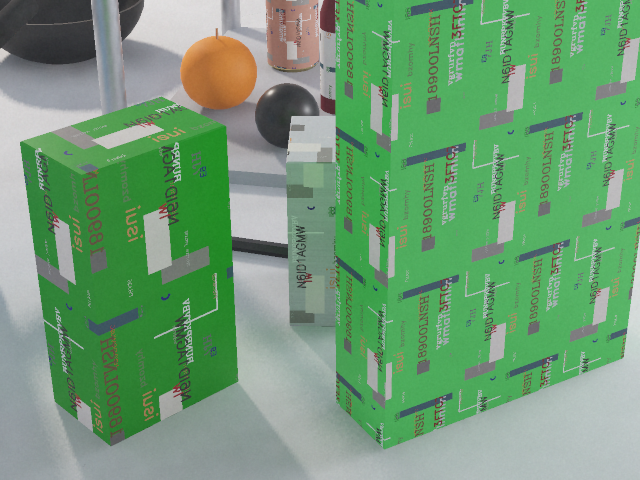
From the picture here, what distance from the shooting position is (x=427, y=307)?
0.701 meters

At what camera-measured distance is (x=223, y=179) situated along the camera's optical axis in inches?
28.46

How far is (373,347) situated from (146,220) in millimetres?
149

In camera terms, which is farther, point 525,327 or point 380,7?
point 525,327

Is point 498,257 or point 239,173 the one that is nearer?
point 498,257

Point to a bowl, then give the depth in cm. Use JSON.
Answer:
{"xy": [65, 36], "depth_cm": 125.0}

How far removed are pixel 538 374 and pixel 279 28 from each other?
568 mm

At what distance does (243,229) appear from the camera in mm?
980

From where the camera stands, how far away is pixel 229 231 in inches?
29.18

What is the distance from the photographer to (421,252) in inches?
26.79

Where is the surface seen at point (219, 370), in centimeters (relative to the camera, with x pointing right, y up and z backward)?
(-6.3, -8.2, -77.8)

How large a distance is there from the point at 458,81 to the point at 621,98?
0.122 metres

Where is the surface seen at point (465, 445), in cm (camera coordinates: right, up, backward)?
(8.7, -12.3, -73.6)

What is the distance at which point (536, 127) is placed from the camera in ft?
2.251

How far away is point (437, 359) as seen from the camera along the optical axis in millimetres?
723

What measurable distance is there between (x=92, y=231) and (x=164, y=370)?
116mm

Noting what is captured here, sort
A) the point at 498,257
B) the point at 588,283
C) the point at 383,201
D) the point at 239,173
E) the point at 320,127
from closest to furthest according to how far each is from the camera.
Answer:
1. the point at 383,201
2. the point at 498,257
3. the point at 588,283
4. the point at 320,127
5. the point at 239,173

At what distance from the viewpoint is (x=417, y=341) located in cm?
70.8
